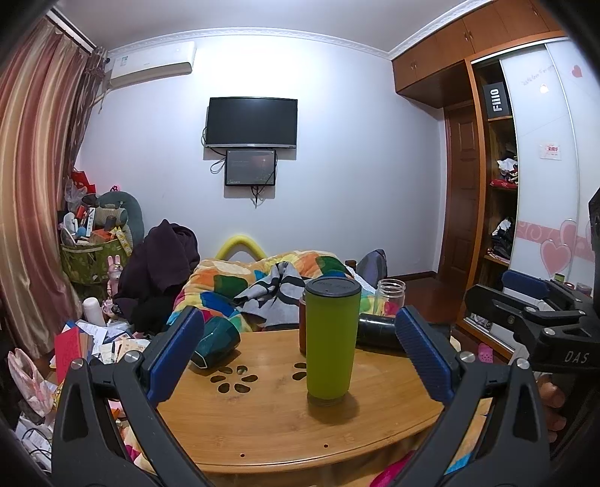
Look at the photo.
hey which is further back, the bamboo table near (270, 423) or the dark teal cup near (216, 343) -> The dark teal cup
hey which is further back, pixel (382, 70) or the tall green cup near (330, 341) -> Pixel (382, 70)
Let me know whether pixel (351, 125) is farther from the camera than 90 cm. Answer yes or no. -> Yes
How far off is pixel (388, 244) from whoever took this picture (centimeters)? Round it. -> 229 cm
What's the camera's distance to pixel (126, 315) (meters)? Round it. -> 0.74 m
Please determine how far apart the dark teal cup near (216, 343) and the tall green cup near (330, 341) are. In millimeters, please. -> 215 mm
